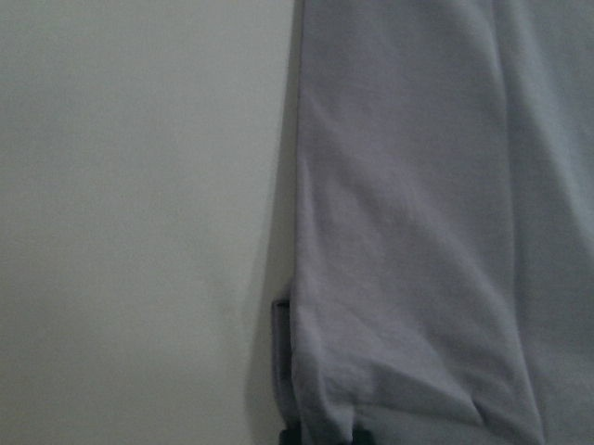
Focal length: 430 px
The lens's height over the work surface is 17 centimeters.
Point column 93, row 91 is 0 centimeters above the work surface.
